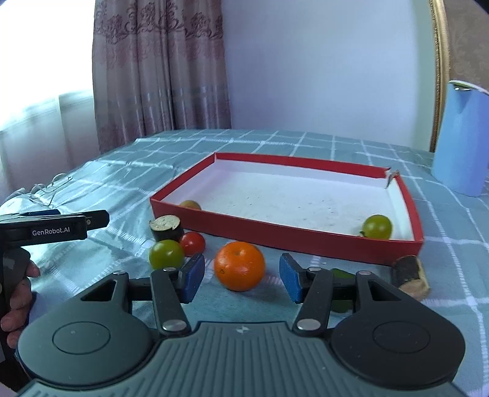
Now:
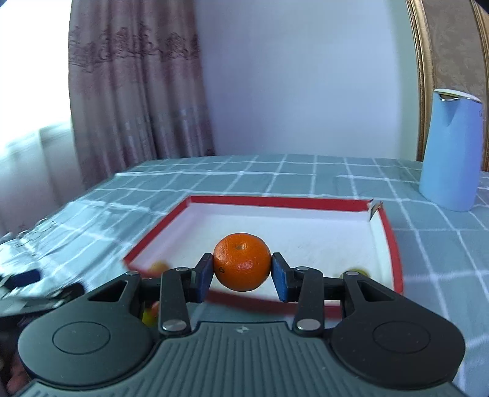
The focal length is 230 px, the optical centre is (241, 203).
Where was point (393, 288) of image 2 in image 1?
[412, 237]
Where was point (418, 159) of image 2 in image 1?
[430, 150]
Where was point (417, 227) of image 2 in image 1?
[429, 200]
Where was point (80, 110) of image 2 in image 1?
[102, 78]
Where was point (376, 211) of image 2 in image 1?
[393, 179]
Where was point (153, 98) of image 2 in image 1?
[176, 73]
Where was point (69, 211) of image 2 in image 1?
[87, 169]
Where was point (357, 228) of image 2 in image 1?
[375, 191]
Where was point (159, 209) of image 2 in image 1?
[183, 166]
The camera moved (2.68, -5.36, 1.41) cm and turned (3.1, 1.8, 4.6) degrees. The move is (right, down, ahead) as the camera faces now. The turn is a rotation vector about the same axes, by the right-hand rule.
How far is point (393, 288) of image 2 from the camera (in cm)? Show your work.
Same point in image 1: (412, 237)
Lens distortion: too large to triangulate
Depth by eye ≈ 18.3 cm
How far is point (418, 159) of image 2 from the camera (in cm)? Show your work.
Same point in image 1: (430, 150)
Lens distortion: too large to triangulate
Depth by eye ≈ 74.6 cm
